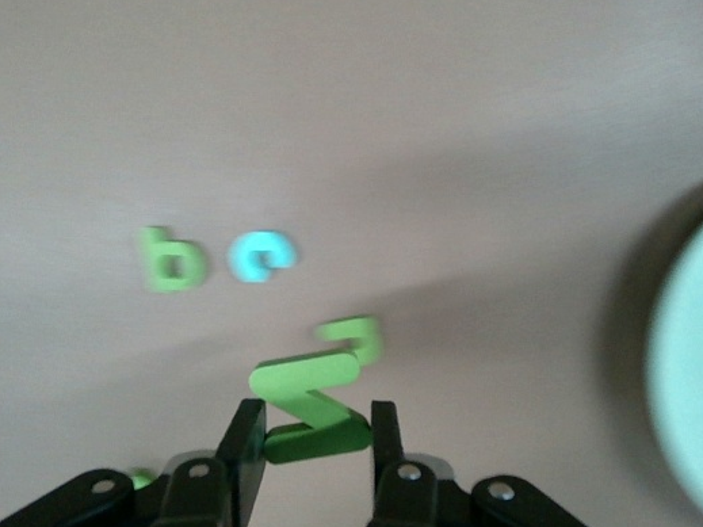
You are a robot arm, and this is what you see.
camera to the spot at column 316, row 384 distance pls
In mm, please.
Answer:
about 151 millimeters
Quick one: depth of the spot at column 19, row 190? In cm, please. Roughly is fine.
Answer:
about 25 centimeters
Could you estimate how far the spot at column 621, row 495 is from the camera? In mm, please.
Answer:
about 272 millimeters
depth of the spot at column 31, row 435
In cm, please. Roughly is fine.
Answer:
about 26 centimeters
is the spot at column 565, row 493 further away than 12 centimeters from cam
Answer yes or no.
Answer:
yes
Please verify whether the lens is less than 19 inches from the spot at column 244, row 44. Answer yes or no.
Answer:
yes
